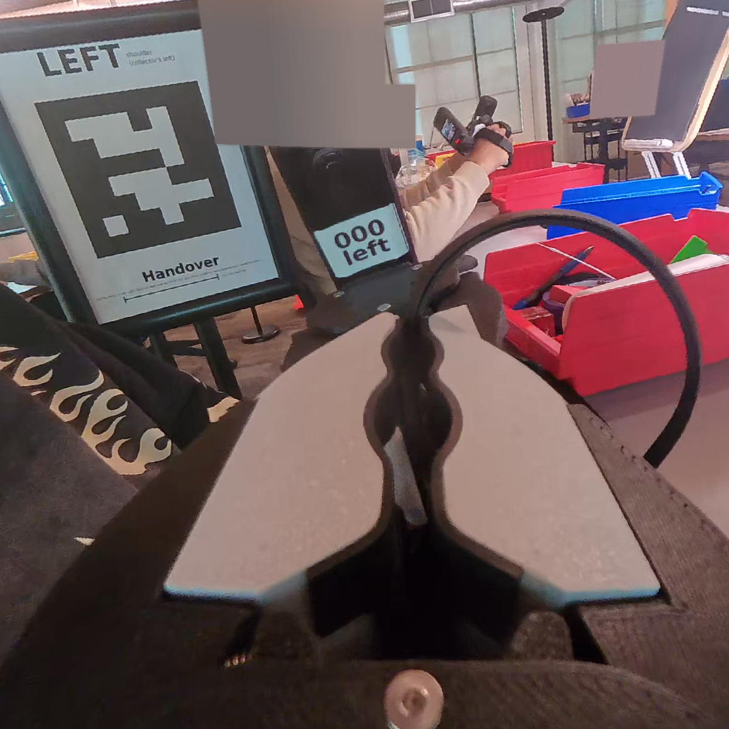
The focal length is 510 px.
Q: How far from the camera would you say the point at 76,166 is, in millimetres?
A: 536 millimetres.
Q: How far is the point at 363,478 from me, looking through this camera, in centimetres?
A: 8.0 centimetres.
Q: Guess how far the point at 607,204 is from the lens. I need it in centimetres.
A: 87.6 centimetres.
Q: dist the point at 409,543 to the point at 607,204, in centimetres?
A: 92.1 centimetres.
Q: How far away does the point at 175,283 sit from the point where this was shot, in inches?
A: 23.3 inches.
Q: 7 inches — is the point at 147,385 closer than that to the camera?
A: Nope.
